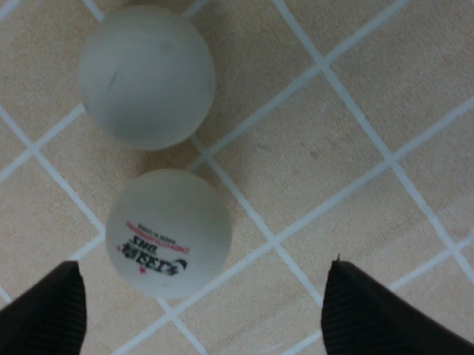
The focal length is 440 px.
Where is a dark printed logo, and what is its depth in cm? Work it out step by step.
Position in the image: (148, 255)
Edge pixels: (122, 245), (176, 274)
Size in pixels = √((176 - 122)² + (274 - 245)²) = 61 px
True size ≈ 1.7 cm
Distance from the camera = focal length × true size / size in pixels = 440 × 1.7 / 61 = 12.3 cm
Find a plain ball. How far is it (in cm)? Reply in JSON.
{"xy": [147, 76], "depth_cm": 11.2}
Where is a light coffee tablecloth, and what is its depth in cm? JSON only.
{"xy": [371, 98], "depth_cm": 14.6}
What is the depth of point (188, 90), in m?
0.12
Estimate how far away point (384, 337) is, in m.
0.09
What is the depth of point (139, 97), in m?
0.11
